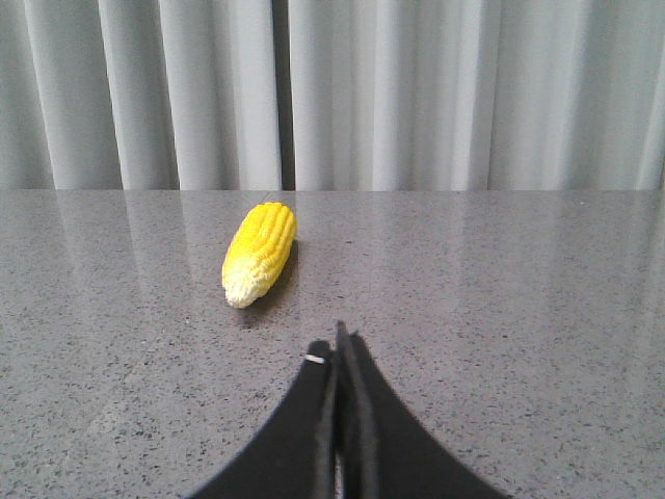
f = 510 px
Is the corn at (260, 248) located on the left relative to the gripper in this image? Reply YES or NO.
YES.
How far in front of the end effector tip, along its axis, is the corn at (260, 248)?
10.8 in.
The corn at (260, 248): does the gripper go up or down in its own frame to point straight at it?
Down.
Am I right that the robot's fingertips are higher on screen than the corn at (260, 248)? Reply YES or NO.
NO.
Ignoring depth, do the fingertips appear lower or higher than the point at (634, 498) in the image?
Higher.
